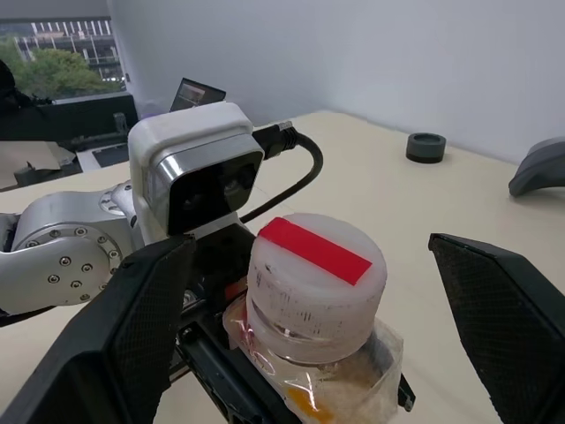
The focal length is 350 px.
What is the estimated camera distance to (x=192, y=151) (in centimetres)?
12.3

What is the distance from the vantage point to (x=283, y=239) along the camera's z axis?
0.105 m

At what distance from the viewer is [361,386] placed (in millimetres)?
97

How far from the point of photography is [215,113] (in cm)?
13.4

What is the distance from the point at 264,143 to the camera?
158 millimetres

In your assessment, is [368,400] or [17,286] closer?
[368,400]

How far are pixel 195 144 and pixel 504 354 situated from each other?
10.8cm

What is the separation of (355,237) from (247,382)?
0.061 metres

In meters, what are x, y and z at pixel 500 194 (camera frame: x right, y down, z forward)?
(0.319, -0.024, 0.493)

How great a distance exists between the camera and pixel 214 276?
149 millimetres

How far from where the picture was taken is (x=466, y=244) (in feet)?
0.281

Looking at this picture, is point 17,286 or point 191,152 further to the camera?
point 17,286

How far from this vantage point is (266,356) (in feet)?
0.342

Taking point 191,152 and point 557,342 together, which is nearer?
point 557,342

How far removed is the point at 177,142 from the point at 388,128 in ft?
2.357

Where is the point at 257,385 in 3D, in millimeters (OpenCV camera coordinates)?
(-7, 57, 113)

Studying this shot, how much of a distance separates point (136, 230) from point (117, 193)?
0.101ft
